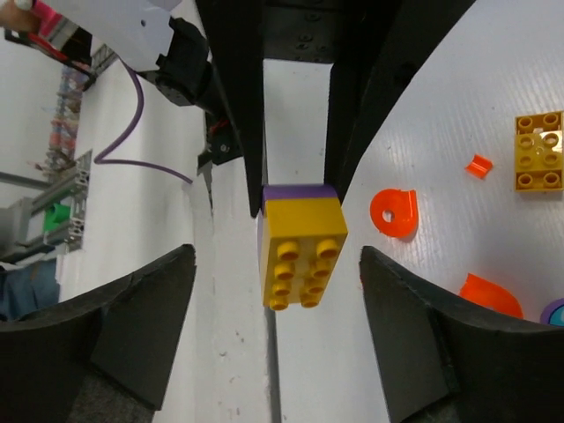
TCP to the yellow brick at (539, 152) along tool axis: 0.12 m
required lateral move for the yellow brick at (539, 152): right
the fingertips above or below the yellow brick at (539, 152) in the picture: below
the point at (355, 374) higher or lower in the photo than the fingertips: lower
